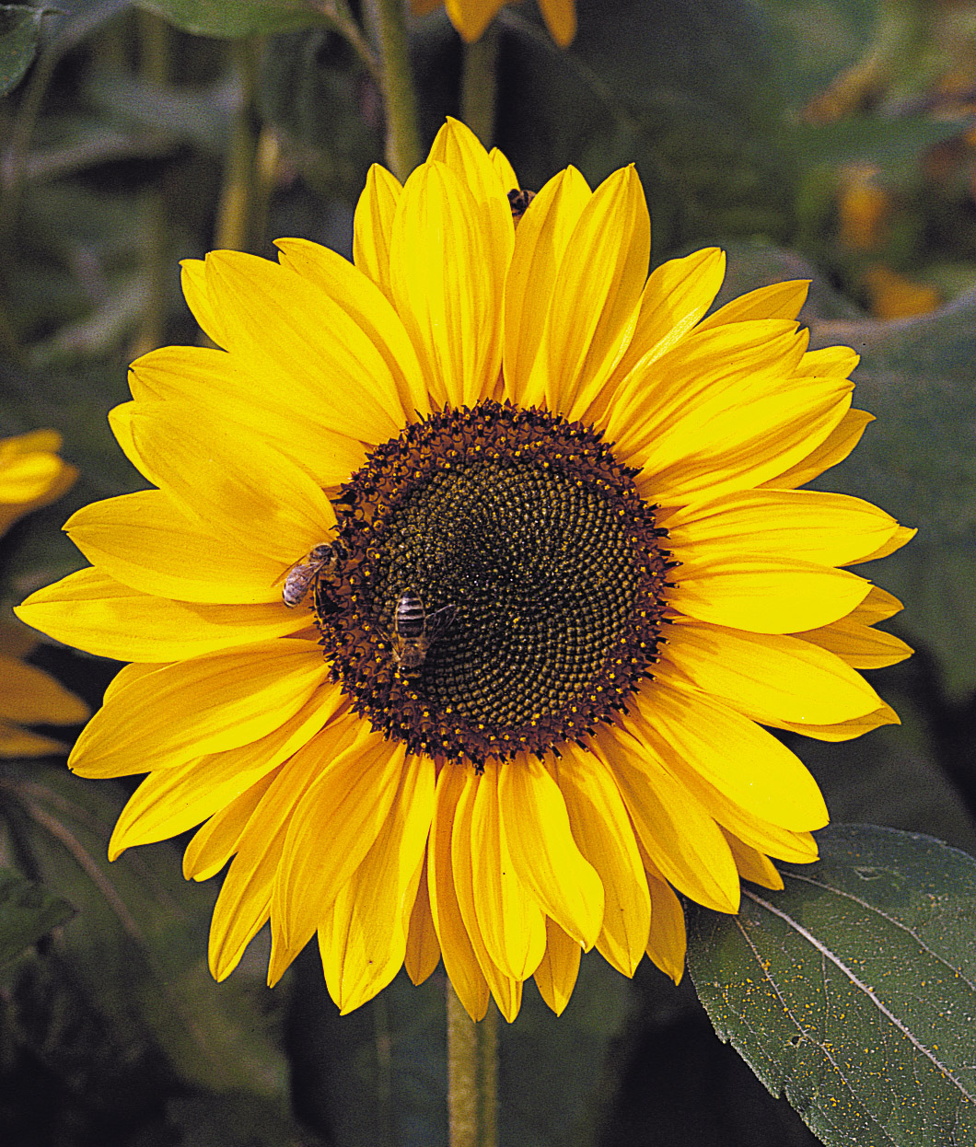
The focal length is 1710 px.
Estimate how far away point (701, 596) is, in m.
0.281
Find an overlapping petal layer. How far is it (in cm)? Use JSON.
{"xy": [289, 493], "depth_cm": 27.2}
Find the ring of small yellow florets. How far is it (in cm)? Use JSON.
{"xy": [494, 584], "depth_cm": 28.8}
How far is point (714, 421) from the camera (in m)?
0.272
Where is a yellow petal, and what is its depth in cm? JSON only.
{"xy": [148, 620], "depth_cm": 27.0}
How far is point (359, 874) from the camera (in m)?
0.276
